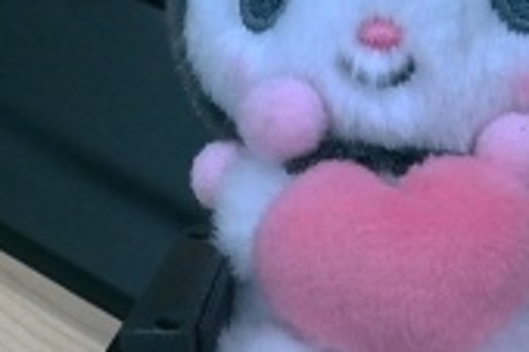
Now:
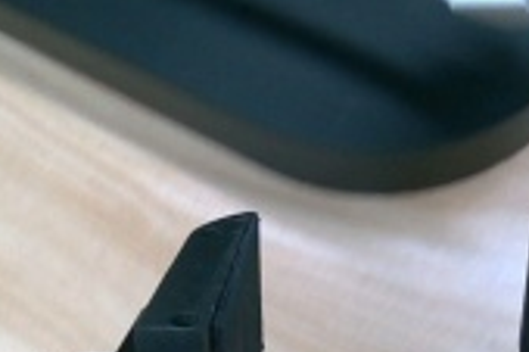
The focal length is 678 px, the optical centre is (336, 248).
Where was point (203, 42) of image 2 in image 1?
[148, 247]
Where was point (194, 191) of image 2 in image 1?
out of view
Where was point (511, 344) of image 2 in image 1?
out of view
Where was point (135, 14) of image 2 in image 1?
[91, 220]
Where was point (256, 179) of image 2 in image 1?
out of view
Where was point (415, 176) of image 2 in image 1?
out of view
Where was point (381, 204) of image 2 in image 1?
out of view
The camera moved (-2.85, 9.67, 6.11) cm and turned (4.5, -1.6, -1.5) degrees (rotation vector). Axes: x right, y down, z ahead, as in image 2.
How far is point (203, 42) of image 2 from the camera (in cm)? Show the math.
Same point in image 1: (148, 247)
Lens distortion: small
With the camera's turn undone = (148, 247) rotated by (-4.5, 1.6, 1.5) degrees = (167, 296)
Disparity in y = 296 - 42 = 254 px
Pixels from centre = 296 - 248 = 48 px
Depth = (focal length × move down - pixels from centre × move ahead) / disparity = (678 × 9.67 - 48 × 6.11) / 254 = (6556.26 - 293.28) / 254 = 6262.98 / 254 = 24.7 cm
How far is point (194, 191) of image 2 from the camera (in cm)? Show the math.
Same point in image 1: out of view, so can't triangulate
Estimated depth ≈ 22.6 cm
